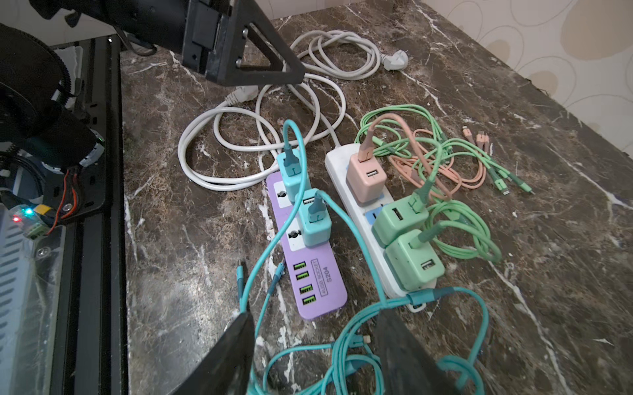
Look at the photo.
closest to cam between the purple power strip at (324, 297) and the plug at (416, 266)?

The plug

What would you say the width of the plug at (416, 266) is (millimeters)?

42 millimetres

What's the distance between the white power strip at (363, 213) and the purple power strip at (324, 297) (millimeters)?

96 millimetres

